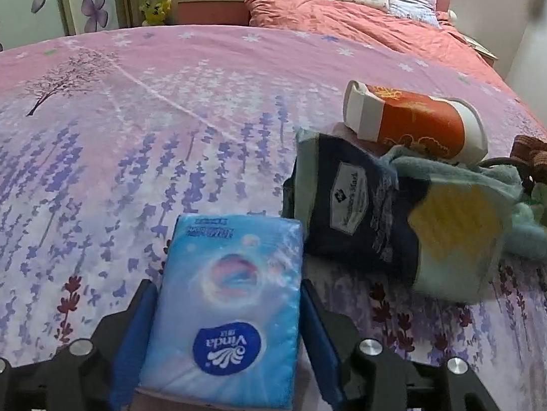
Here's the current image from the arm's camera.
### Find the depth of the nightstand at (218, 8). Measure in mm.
1531 millimetres

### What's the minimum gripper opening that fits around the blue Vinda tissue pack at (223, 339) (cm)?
5 centimetres

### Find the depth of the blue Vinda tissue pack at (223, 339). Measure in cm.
9 centimetres

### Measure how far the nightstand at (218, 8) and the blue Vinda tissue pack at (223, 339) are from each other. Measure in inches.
75 inches

